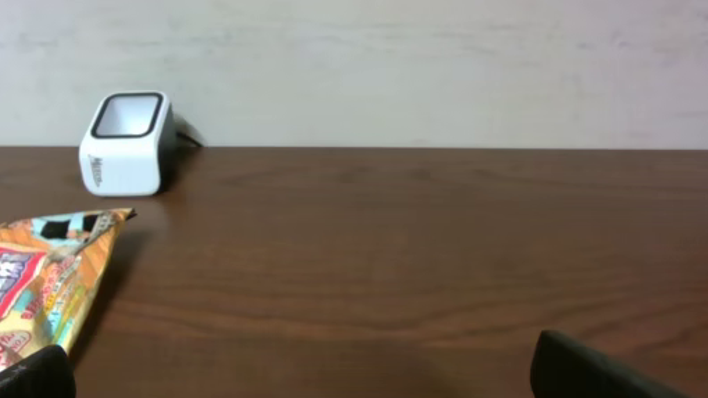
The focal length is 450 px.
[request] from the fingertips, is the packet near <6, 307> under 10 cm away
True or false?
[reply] false
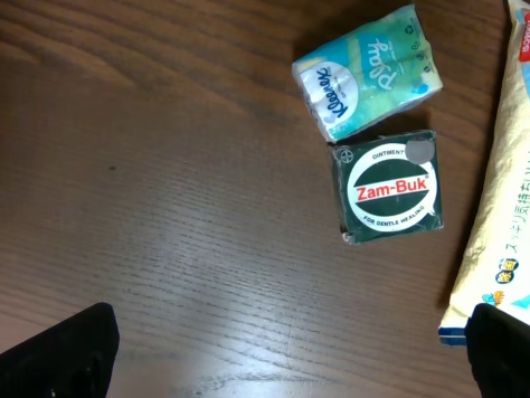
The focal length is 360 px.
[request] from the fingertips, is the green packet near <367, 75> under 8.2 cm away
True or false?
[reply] false
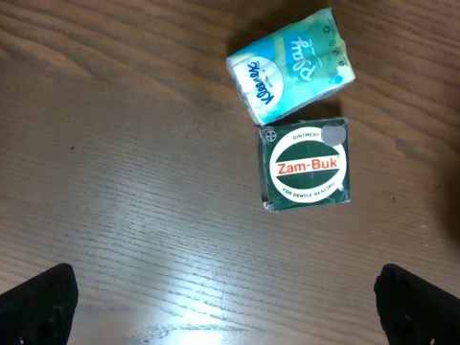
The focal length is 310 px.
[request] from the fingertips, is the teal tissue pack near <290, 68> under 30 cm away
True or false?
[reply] true
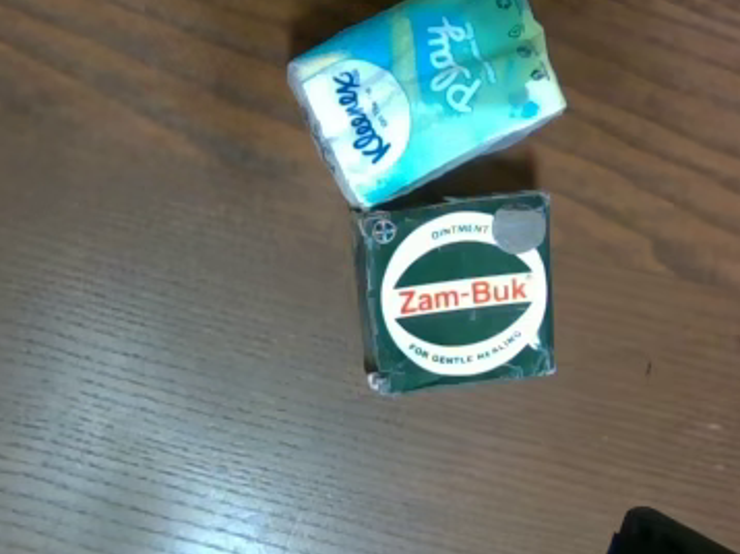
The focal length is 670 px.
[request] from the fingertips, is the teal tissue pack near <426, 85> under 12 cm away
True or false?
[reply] false
